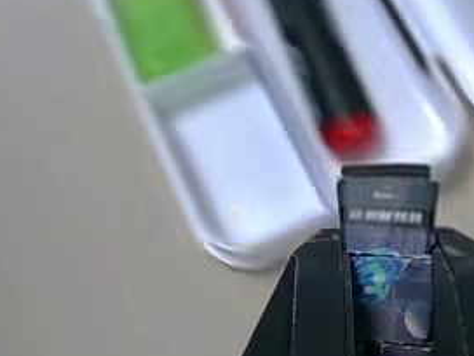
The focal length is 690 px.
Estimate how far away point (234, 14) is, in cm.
22.5
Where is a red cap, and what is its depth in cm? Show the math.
Location: (352, 135)
Edges: (326, 141), (379, 130)
Size in the image = sqrt((379 - 326)^2 + (141 - 130)^2) = 54 px
Actual size: about 1.6 cm
Distance from the camera = focal length * actual size / size in the image = 690 * 1.6 / 54 = 20.4 cm
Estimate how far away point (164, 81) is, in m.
0.213
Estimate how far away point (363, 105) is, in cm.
20.3
